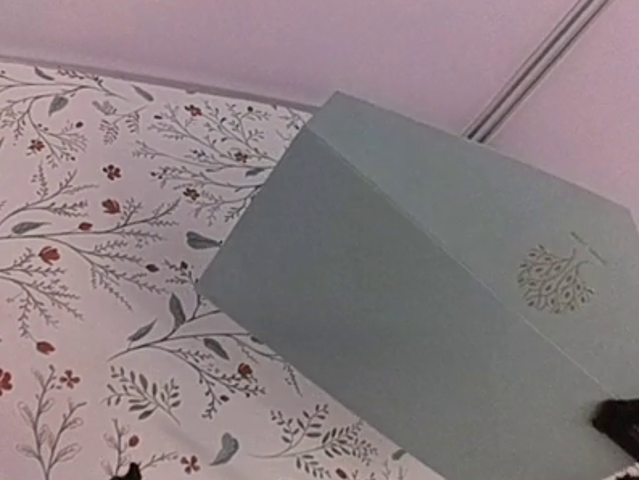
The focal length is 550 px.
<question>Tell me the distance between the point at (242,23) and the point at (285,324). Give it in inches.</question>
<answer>17.0 inches</answer>
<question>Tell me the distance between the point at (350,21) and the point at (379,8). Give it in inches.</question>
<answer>1.6 inches</answer>
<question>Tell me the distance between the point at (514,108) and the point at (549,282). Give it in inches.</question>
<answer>30.3 inches</answer>
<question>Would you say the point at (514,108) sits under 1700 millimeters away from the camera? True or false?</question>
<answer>True</answer>
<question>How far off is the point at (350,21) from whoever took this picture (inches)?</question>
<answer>24.9 inches</answer>
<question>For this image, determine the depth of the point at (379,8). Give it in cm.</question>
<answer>62.9 centimeters</answer>
